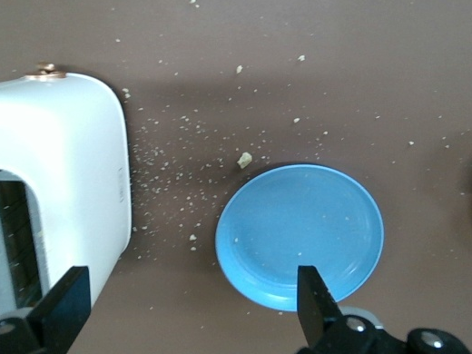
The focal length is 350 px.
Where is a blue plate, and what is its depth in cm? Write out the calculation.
Location: (298, 215)
Edges: (217, 255), (380, 217)
Apparent span = √((380 − 217)² + (255 − 217)²) = 167 px
Real span ≈ 19.8 cm
Distance from the camera = focal length × real span / apparent span = 350 × 19.8 / 167 = 41.5 cm
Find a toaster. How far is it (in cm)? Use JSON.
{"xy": [60, 181], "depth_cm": 25.9}
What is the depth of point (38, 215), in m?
0.265
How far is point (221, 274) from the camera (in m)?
0.461
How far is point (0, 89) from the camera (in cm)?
26.2
